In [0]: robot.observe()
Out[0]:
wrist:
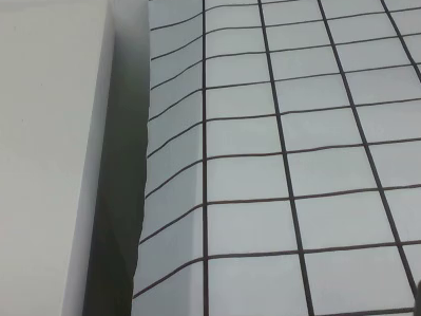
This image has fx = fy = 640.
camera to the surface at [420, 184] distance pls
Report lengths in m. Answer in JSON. {"result_m": 0.379}
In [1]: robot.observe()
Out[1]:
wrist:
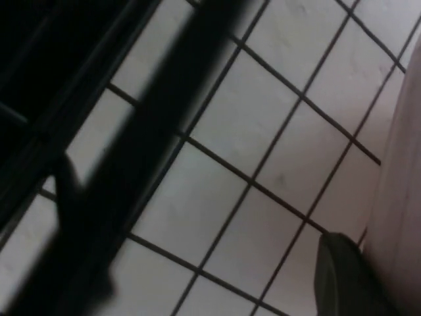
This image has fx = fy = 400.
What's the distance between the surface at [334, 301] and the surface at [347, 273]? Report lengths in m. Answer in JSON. {"result_m": 0.013}
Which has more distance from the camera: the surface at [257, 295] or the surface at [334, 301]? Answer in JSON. {"result": "surface at [257, 295]"}
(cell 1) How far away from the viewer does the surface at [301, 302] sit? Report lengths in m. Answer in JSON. {"result_m": 0.263}
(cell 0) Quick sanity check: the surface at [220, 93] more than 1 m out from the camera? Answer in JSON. {"result": false}
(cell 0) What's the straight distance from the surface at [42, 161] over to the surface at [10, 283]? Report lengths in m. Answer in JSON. {"result_m": 0.105}
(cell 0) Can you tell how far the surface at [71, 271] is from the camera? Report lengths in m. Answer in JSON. {"result_m": 0.361}
